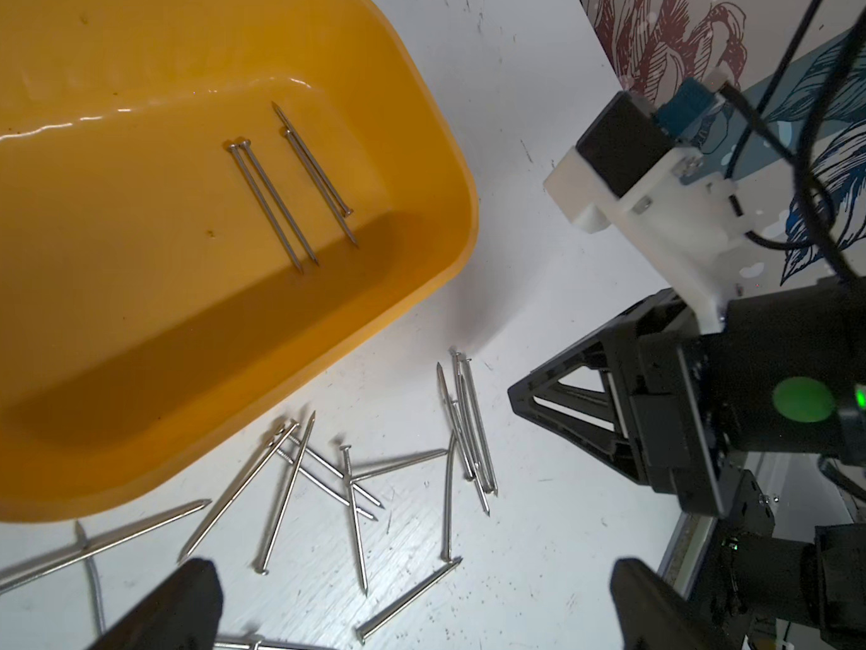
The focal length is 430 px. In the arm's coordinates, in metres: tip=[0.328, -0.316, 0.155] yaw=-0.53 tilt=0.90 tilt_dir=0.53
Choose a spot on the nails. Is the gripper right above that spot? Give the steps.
Nails: pixel (288, 490)
Going straight down, the gripper lands at: (272, 520)
Gap right in the image ~ 0.006 m
Gap up in the image ~ 0.013 m
Image right, in the arm's axes = (cos(yaw), sin(yaw)) = (cos(-0.53), sin(-0.53)) = (0.863, -0.506)
Image up, in the arm's axes = (-sin(yaw), cos(yaw)) = (0.506, 0.863)
Move = gap right * image right + gap up * image up = 0.006 * (0.863, -0.506) + 0.013 * (0.506, 0.863) = (0.012, 0.008) m
New position = tip + move = (0.328, -0.316) + (0.012, 0.008) = (0.340, -0.308) m
Length of the move = sqrt(0.012**2 + 0.008**2) = 0.014 m
Lined up (within 0.02 m)? 0.014 < 0.02, so yes
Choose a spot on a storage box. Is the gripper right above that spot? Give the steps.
Storage box: pixel (17, 306)
Going straight down, the gripper lands at: (272, 520)
Gap right in the image ~ -0.109 m
Gap up in the image ~ 0.082 m
Image right, in the arm's axes = (cos(yaw), sin(yaw)) = (cos(-0.53), sin(-0.53)) = (0.863, -0.506)
Image up, in the arm's axes = (-sin(yaw), cos(yaw)) = (0.506, 0.863)
Move = gap right * image right + gap up * image up = -0.109 * (0.863, -0.506) + 0.082 * (0.506, 0.863) = (-0.053, 0.126) m
New position = tip + move = (0.328, -0.316) + (-0.053, 0.126) = (0.275, -0.190) m
Length of the move = sqrt((-0.053)**2 + 0.126**2) = 0.137 m
Lined up (within 0.02 m)? 0.137 >= 0.02, so no
